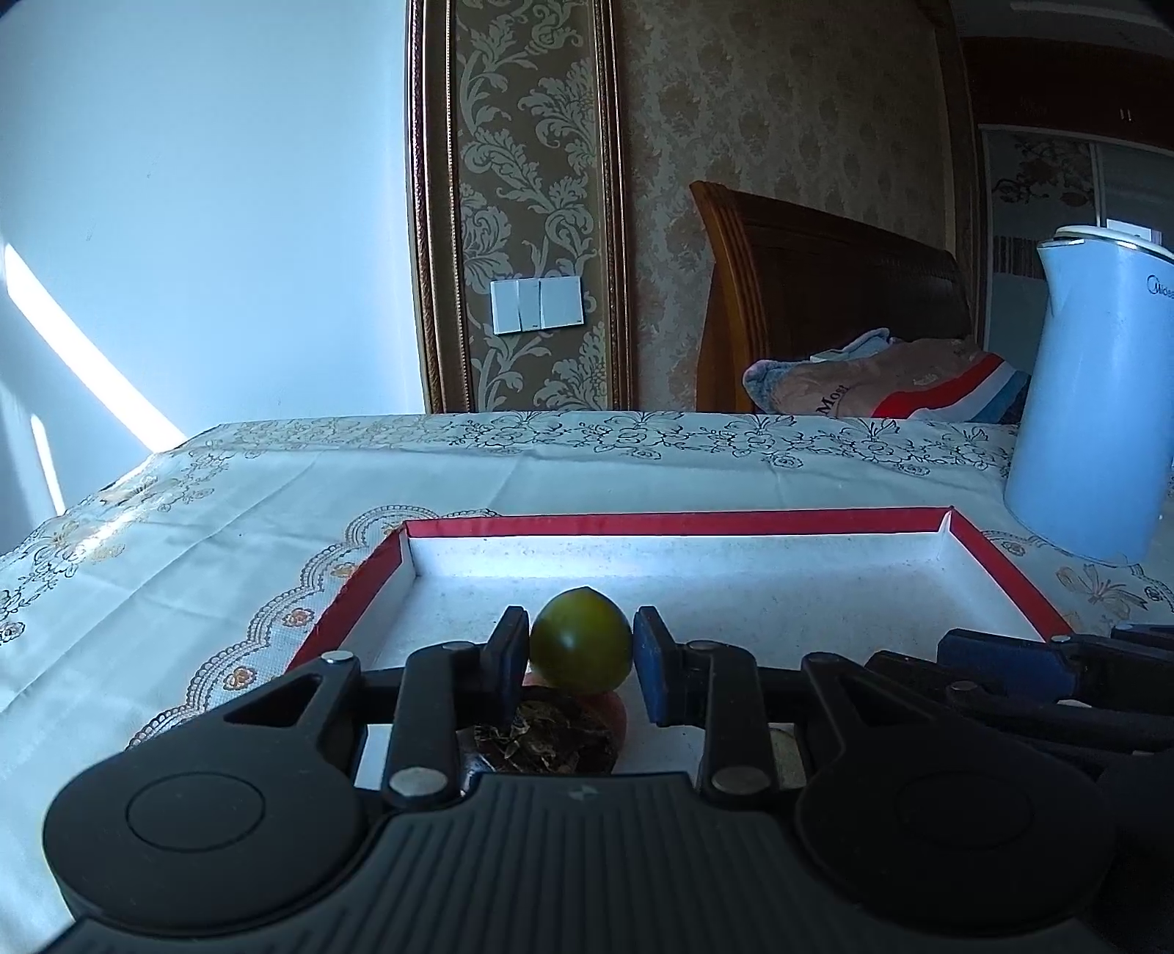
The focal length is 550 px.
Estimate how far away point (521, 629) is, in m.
0.131
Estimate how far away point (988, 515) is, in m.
0.332
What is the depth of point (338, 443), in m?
0.529
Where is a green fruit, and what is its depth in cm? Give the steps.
Position in the image: (580, 637)
Opposite edges: (580, 588), (580, 694)
Size in the image = 694 - 588 = 106 px
Real size ≈ 3.1 cm
Depth = focal length * real size / size in the image = 550 * 3.1 / 106 = 16.1 cm
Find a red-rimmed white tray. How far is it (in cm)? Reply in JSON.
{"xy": [784, 584], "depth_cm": 27.0}
